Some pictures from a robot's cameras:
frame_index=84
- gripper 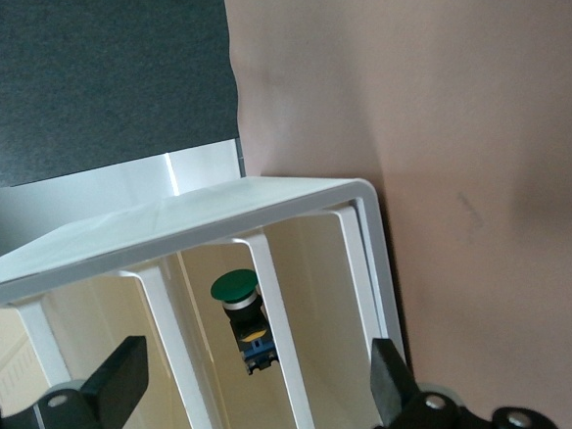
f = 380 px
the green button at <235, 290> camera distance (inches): 11
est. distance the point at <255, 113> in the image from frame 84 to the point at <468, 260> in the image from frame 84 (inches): 16
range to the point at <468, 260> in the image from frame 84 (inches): 8
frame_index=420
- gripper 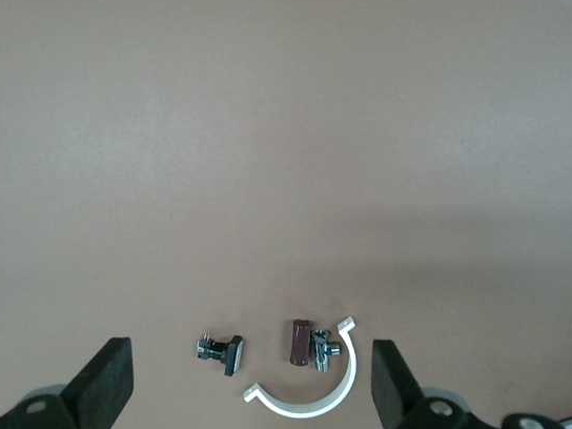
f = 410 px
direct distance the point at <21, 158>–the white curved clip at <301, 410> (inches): 22
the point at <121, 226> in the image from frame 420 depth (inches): 23
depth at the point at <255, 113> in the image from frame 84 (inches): 21
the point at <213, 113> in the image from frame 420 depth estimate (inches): 23
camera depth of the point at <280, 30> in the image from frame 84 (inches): 14
